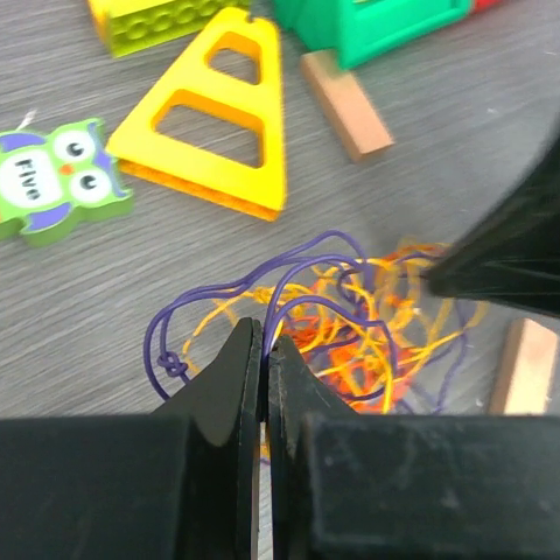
Operator: Estimate where the owl tile is relative to the camera in 3D, returning x, y, z in cm with axes x right, y up, z backward.
Robot: [-11.0, 4.6, -23.8]
